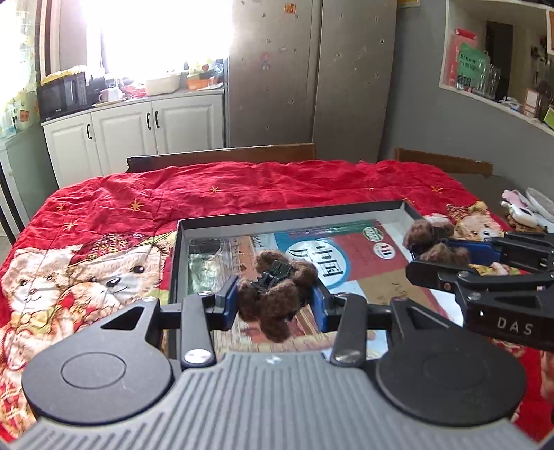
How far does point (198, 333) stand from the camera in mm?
73

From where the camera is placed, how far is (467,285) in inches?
4.44

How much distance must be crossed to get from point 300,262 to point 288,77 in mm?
1232

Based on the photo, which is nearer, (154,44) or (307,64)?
(307,64)

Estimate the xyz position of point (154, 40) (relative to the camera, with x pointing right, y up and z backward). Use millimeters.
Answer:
(-919, 1373, -1454)

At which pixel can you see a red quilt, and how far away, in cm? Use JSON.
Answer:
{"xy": [225, 186], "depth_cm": 42.5}

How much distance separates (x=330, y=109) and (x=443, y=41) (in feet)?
2.486

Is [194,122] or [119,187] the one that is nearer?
[119,187]

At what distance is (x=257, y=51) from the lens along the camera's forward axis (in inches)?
40.69

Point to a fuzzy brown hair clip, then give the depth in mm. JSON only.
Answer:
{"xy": [277, 298], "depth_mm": 127}

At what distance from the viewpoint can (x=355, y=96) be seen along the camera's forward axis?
1.254 meters

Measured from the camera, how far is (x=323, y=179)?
0.471 metres

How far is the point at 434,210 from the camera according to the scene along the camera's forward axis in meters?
0.399

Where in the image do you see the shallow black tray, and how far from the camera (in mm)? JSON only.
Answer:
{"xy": [290, 216], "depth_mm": 322}

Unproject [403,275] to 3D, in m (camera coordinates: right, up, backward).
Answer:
(0.153, -0.066, -0.275)

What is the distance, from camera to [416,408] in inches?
1.47

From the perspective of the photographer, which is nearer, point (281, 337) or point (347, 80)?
point (281, 337)

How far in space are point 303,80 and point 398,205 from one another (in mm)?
1055

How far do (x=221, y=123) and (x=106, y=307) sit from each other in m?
1.500

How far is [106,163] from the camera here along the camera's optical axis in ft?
4.856
